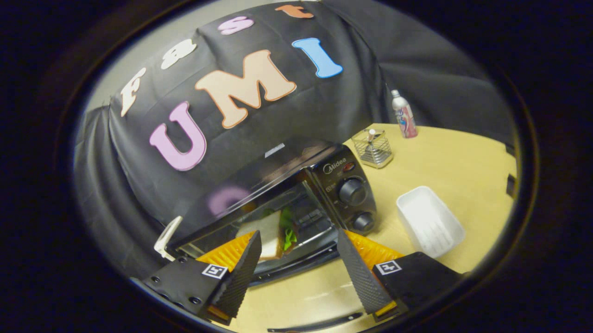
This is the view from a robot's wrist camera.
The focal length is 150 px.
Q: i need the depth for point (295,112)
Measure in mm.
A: Somewhere near 616mm.
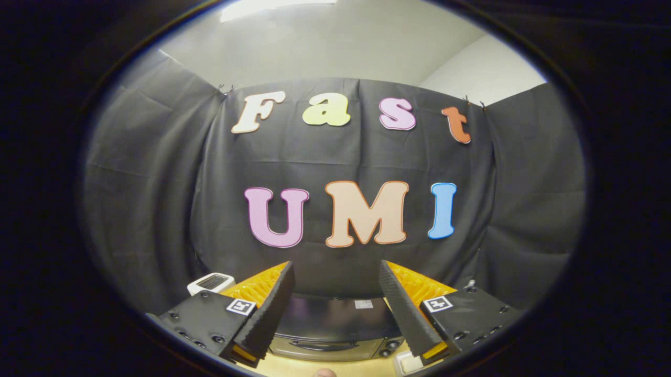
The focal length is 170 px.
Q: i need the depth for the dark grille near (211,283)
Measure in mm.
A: Somewhere near 445mm.
